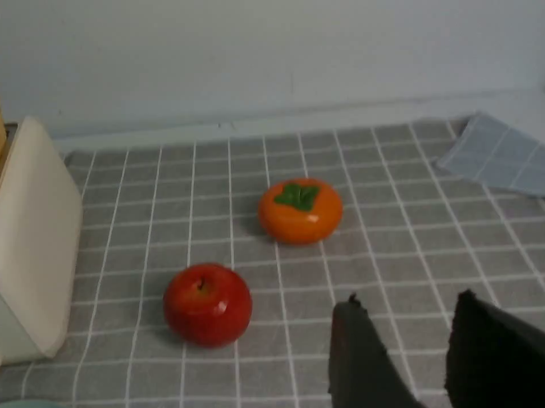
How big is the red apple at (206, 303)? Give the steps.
Actual size ≈ 7.8 cm
Edges: (168, 284), (248, 324)
Size in the image = sqrt((248 - 168)^2 + (324 - 284)^2) = 89 px
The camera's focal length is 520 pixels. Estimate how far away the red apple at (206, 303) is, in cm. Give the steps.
Depth = focal length * actual size / size in the image = 520 * 7.8 / 89 = 45.6 cm
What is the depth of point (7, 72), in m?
0.703
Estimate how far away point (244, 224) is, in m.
0.588
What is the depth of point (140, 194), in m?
0.654
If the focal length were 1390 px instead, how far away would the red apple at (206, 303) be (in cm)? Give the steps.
Depth = focal length * actual size / size in the image = 1390 * 7.8 / 89 = 121.8 cm
